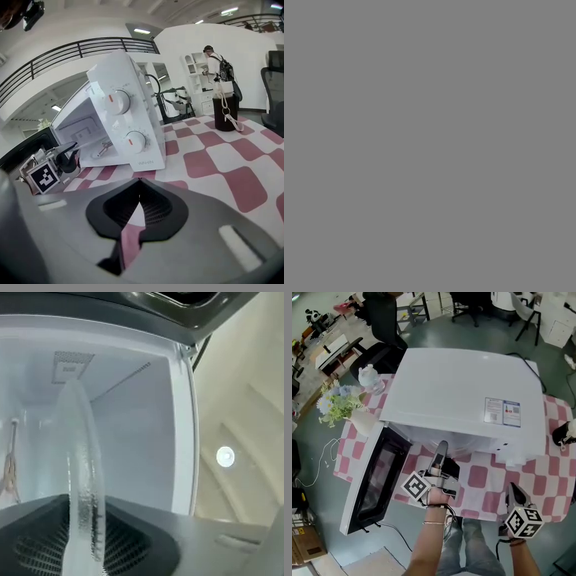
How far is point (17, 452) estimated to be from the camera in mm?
205

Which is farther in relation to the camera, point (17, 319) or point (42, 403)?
point (42, 403)

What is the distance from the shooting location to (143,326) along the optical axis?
0.378 feet

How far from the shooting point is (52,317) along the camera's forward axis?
0.270 feet

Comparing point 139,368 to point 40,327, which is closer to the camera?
point 40,327

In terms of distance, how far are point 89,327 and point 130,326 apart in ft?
0.11

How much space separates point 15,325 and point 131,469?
22.5 cm

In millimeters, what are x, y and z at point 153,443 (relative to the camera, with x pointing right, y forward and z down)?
(14, 188, 11)

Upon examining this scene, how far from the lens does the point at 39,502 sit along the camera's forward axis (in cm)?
7.9

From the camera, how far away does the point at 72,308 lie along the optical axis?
77 millimetres

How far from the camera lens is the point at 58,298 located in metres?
0.07

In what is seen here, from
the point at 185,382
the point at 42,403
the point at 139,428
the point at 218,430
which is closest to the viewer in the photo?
the point at 185,382

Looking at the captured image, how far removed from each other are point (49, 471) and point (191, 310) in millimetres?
389

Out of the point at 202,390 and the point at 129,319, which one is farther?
the point at 202,390

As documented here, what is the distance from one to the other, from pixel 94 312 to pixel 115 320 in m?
0.02

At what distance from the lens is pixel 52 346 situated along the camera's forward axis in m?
0.10

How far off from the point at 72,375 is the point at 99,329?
5.66 inches

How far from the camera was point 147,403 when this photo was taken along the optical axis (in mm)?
192

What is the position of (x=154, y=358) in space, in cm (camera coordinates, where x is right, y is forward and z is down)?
(1.7, 15.5, -7.9)

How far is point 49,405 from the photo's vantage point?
0.31m

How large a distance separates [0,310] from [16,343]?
0.094ft

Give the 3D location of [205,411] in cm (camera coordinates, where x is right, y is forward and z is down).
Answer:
(180.4, 443.8, -60.0)

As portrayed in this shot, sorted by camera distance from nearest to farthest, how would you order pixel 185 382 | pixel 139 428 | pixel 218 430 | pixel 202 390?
pixel 185 382 < pixel 139 428 < pixel 202 390 < pixel 218 430
